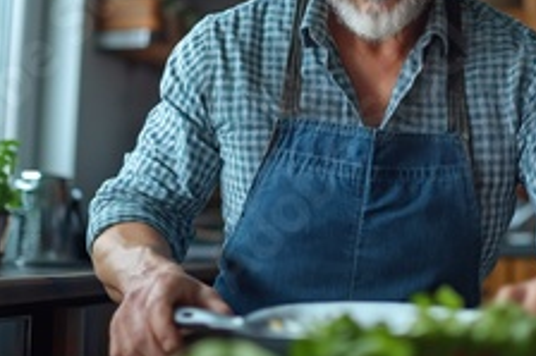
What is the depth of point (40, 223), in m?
1.89
